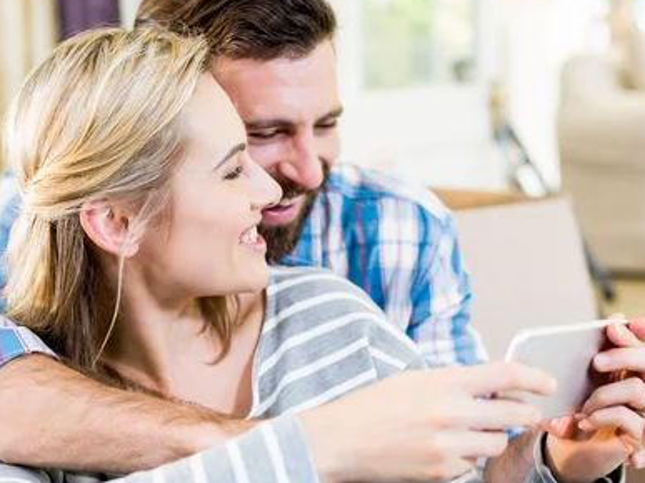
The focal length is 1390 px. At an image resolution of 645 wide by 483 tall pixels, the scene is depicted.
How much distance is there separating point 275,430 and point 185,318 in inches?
14.5

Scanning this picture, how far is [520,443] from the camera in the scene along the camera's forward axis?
1220 mm

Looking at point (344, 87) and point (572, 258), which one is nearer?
point (572, 258)

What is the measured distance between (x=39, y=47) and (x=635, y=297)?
7.59 feet

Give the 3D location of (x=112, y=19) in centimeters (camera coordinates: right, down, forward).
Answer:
(-49, -52, 322)

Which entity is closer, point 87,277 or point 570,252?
point 87,277

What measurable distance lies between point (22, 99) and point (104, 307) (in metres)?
0.20

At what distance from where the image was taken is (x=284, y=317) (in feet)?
4.13

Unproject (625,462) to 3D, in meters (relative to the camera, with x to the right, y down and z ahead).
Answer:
(0.25, 0.18, 1.13)

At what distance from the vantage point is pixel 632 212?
16.3ft

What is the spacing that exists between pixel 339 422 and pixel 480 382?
10 cm

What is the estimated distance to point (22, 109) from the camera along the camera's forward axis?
118 cm

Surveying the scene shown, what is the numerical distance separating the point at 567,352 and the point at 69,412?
0.38 meters

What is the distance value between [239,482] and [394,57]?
10.7ft

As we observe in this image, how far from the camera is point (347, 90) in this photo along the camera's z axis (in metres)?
3.83

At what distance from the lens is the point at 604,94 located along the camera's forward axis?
5094 millimetres

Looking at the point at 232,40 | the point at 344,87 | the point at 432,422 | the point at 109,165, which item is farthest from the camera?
the point at 344,87

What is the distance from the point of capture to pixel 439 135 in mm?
4141

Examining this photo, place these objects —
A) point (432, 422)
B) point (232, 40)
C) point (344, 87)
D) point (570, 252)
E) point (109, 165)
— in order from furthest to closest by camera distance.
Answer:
point (344, 87) > point (570, 252) > point (232, 40) > point (109, 165) > point (432, 422)

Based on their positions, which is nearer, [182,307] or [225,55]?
[182,307]

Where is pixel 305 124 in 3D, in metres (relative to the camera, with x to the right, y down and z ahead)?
(-0.02, -0.13, 1.49)

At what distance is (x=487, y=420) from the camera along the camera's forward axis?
0.89 m

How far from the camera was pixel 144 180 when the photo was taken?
3.74ft
